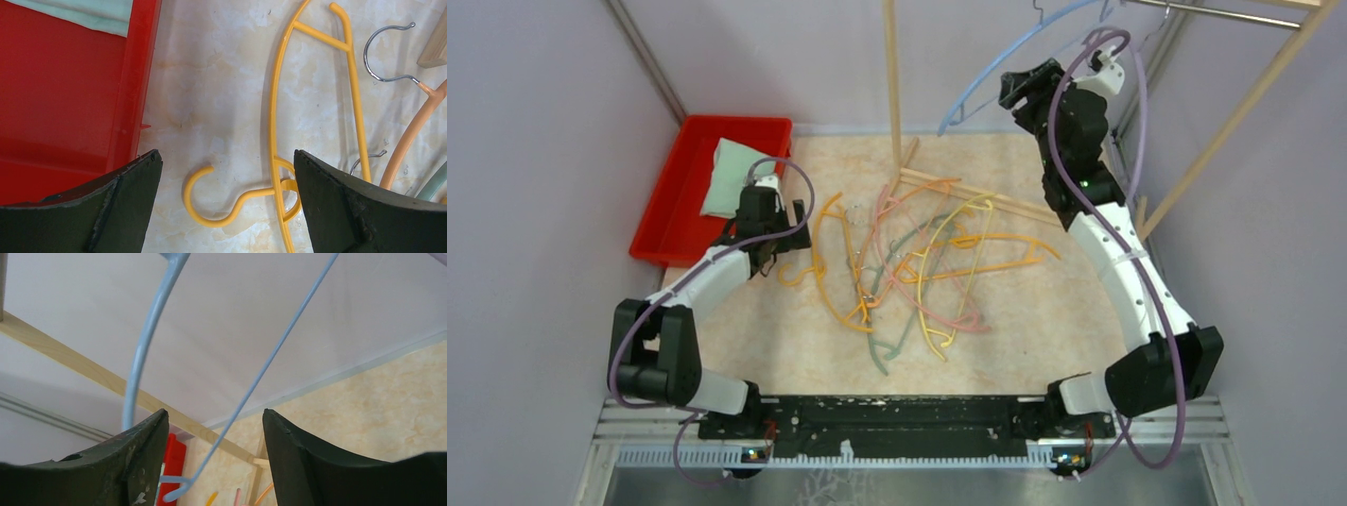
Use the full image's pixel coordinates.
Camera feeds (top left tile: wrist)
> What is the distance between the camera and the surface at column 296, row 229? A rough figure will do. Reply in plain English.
Looks like 9 inches.
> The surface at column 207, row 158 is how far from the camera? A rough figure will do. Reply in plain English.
Close to 9 inches.
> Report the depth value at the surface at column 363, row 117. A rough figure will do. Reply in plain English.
It's 9 inches away.
